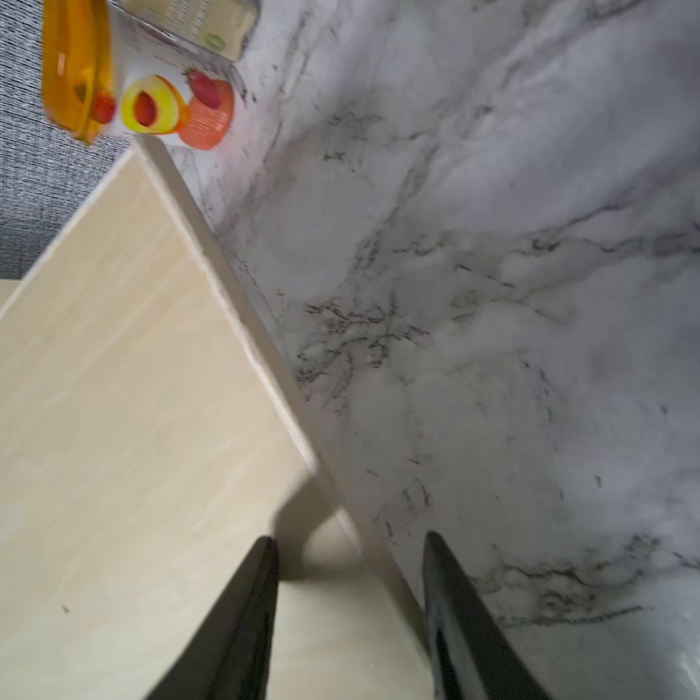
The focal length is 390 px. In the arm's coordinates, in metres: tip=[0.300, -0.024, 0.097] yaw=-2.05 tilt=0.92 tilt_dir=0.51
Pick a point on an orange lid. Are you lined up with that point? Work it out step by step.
Orange lid: pixel (71, 81)
Spot straight below the gripper: (349, 562)
Offset right in the image ~ -0.233 m
Offset up in the image ~ 0.201 m
Image right, in the arm's axes = (cos(yaw), sin(yaw)) = (cos(-2.05), sin(-2.05)) = (-0.461, -0.887)
Image up, in the arm's axes = (-sin(yaw), cos(yaw)) = (0.887, -0.461)
Move = offset right * image right + offset up * image up = -0.233 * (-0.461, -0.887) + 0.201 * (0.887, -0.461) = (0.286, 0.114) m
Target = tip + move = (0.300, -0.024) + (0.286, 0.114) = (0.586, 0.090) m
Length of the move = sqrt(0.286**2 + 0.114**2) = 0.308 m
Lined up (within 0.02 m)? 0.308 >= 0.02, so no
